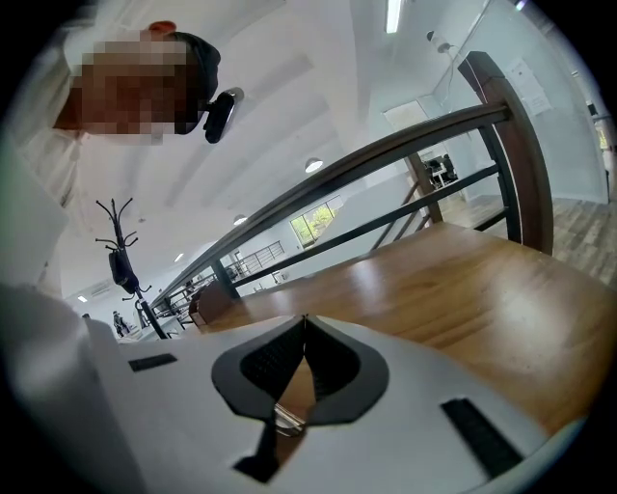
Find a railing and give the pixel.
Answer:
column 406, row 145
